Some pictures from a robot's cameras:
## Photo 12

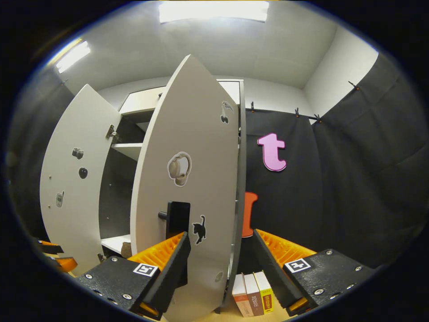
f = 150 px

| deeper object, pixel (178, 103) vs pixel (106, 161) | Pixel (106, 161). |
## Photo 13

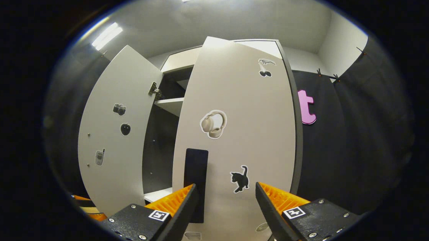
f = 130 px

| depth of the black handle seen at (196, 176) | 160 mm. |
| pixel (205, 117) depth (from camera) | 217 mm. |
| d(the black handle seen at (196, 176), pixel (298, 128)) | 235 mm. |
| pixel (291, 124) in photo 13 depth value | 229 mm. |
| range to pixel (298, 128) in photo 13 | 222 mm. |
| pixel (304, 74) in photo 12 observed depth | 1234 mm. |
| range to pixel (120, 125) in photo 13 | 287 mm. |
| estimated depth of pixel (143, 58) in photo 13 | 338 mm. |
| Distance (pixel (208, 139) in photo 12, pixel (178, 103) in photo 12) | 92 mm. |
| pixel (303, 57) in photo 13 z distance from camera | 1089 mm. |
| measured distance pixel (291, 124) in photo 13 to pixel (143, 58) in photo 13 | 525 mm. |
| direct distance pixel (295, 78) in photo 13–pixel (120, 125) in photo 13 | 990 mm. |
